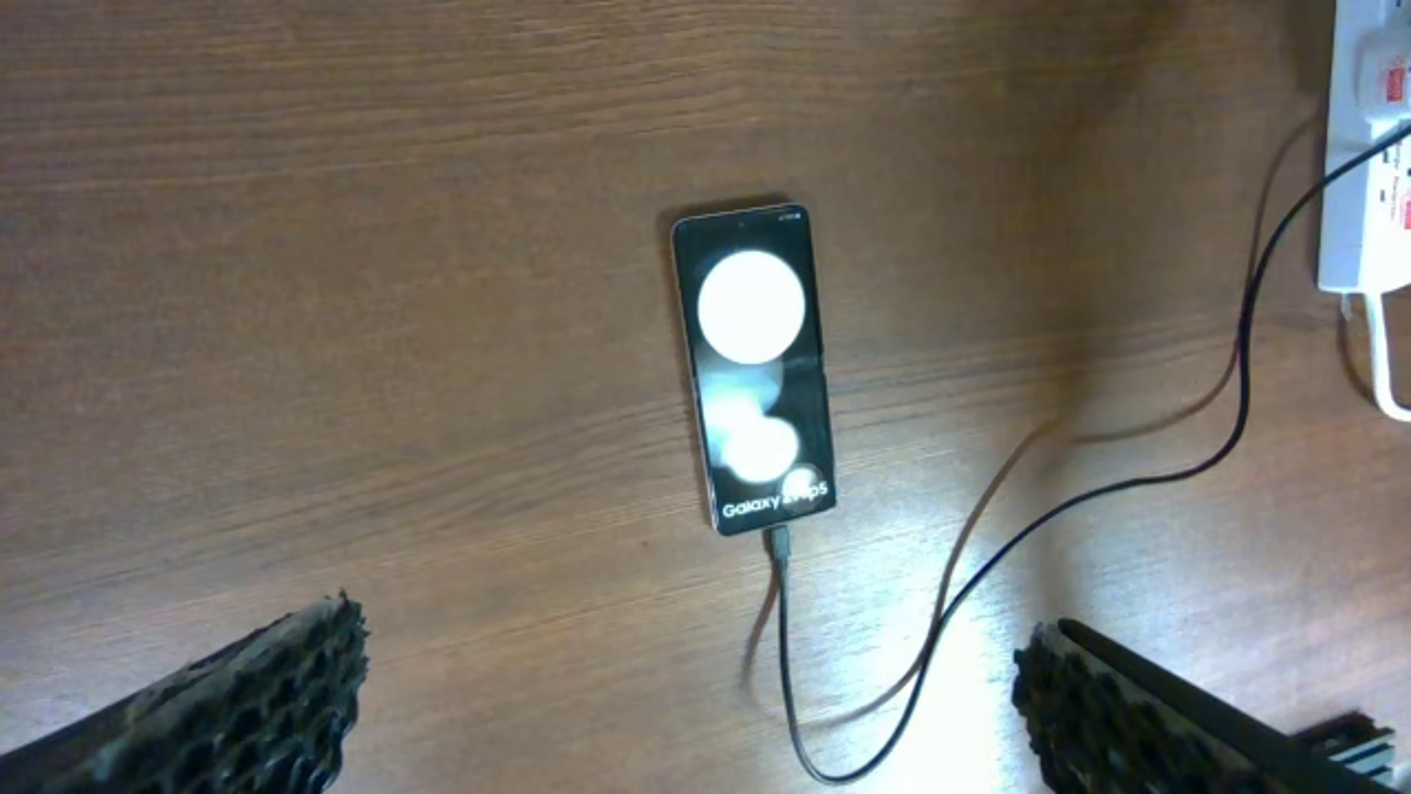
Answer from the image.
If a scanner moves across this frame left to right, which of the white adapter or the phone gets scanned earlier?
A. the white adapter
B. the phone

B

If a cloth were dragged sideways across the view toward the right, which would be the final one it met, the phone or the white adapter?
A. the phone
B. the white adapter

B

